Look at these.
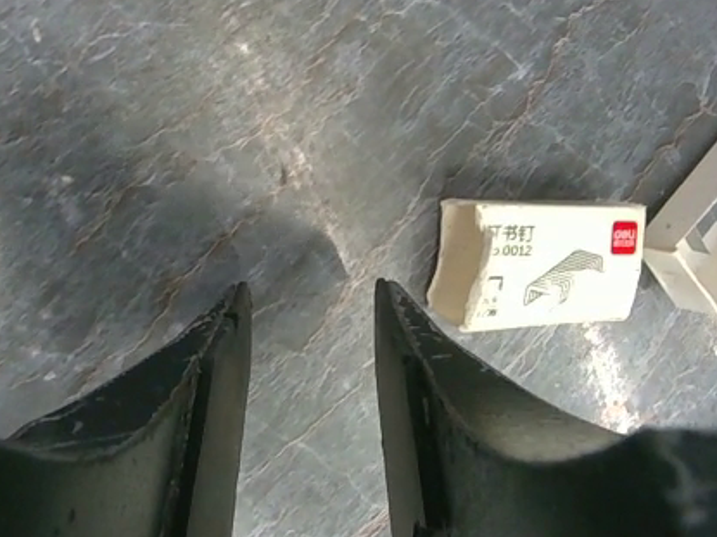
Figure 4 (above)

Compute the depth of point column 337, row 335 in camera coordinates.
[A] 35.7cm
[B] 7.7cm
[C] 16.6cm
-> [C] 16.6cm
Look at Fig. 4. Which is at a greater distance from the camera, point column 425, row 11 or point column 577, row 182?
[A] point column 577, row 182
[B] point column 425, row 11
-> [A] point column 577, row 182
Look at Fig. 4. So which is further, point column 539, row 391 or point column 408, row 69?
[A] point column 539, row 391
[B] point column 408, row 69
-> [A] point column 539, row 391
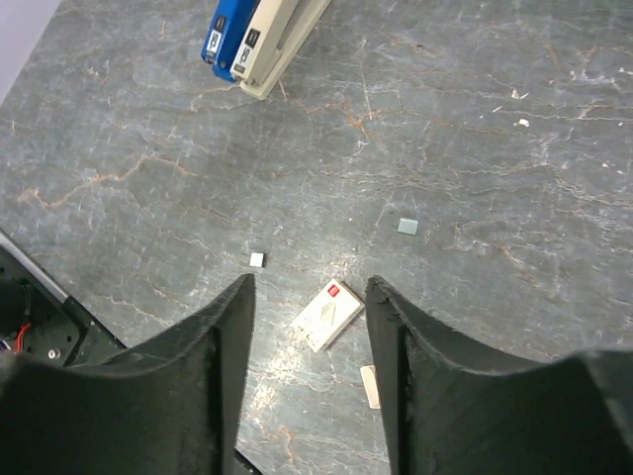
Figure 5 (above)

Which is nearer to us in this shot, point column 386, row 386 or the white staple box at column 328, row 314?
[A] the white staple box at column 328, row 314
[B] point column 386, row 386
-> [B] point column 386, row 386
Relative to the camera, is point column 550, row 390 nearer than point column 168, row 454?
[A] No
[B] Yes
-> [B] Yes
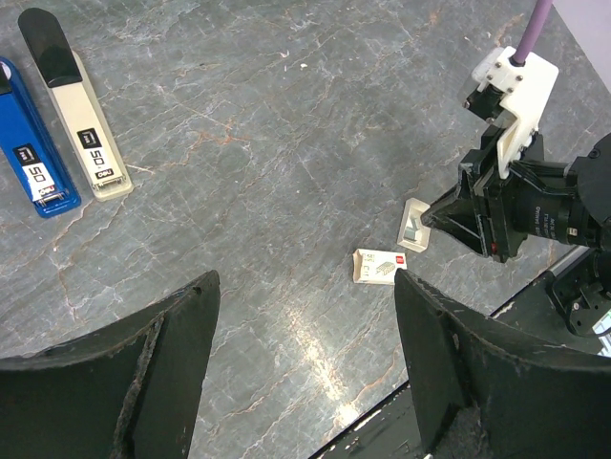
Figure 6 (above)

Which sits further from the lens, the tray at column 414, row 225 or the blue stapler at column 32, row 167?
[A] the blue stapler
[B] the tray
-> [B] the tray
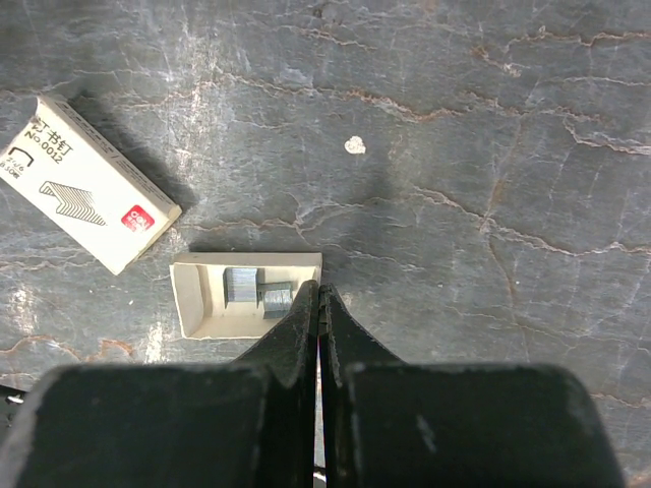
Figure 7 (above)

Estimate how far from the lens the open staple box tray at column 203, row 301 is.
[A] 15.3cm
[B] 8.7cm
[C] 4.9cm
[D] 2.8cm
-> [A] 15.3cm
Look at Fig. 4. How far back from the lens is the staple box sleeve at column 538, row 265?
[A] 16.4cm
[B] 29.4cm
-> [A] 16.4cm
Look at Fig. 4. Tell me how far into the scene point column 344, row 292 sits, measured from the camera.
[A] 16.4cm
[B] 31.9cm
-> [A] 16.4cm
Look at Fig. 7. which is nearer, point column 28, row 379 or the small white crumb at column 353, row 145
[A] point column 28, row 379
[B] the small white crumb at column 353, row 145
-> [B] the small white crumb at column 353, row 145
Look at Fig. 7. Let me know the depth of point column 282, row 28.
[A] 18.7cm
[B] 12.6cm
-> [B] 12.6cm
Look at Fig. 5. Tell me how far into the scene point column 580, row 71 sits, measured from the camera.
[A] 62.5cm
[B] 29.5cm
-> [B] 29.5cm
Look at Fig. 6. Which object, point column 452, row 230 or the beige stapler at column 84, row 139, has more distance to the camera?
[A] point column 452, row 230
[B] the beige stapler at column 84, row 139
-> [A] point column 452, row 230
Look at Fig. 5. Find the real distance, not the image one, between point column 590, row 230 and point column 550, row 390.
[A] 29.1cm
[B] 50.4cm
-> [A] 29.1cm
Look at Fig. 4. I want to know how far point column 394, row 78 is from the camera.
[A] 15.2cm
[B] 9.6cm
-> [A] 15.2cm
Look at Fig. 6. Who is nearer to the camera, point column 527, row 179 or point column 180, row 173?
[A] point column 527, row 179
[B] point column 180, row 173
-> [A] point column 527, row 179
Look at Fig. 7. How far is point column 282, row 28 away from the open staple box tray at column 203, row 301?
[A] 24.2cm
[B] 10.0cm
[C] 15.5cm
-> [B] 10.0cm
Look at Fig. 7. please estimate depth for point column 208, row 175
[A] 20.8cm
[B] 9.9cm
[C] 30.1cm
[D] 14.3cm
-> [D] 14.3cm
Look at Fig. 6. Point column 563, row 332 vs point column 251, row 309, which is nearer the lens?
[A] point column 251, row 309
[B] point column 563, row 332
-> [A] point column 251, row 309
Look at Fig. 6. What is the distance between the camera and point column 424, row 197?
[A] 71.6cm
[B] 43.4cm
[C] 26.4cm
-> [B] 43.4cm
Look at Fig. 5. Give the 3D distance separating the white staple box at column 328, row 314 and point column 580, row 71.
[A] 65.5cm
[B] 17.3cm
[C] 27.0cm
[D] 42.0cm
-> [C] 27.0cm
